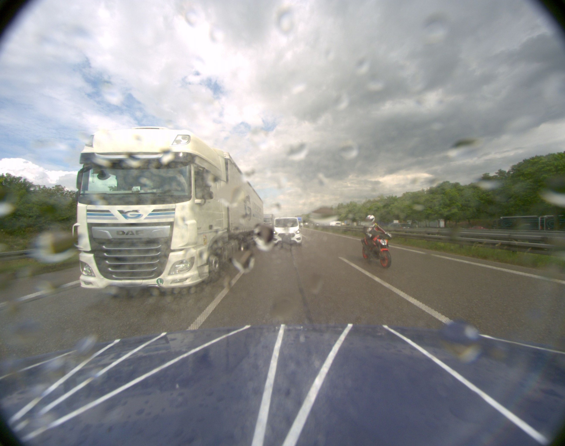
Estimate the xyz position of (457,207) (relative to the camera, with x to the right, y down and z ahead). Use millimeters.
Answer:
(39773, -4111, 45394)

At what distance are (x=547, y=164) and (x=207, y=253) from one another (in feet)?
152

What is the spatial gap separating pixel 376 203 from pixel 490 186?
4050 cm

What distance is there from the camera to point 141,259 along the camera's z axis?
401cm

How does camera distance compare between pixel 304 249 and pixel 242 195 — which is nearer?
pixel 242 195

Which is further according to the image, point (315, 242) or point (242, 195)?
point (315, 242)

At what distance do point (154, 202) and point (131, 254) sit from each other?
3.76ft

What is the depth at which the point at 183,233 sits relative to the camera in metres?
4.02

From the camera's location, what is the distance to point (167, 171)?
13.6ft

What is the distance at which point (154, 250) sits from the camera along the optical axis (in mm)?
3936

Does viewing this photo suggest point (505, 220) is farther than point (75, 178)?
Yes

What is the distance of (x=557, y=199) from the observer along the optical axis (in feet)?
90.0

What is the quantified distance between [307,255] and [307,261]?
1371mm

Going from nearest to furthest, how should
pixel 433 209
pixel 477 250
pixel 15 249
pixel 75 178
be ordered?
pixel 75 178 < pixel 477 250 < pixel 15 249 < pixel 433 209

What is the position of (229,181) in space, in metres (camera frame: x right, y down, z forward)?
(-1.94, -1.55, 7.14)

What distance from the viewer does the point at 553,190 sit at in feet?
86.4

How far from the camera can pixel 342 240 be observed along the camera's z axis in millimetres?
16887

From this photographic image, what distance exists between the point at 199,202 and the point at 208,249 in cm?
117

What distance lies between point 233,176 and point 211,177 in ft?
8.05

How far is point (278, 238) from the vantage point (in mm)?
12416

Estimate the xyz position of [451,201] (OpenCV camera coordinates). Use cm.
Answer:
(3830, -550, 4538)

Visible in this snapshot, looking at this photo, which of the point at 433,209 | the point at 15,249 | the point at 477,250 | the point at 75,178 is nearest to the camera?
the point at 75,178

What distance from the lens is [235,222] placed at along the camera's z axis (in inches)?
306
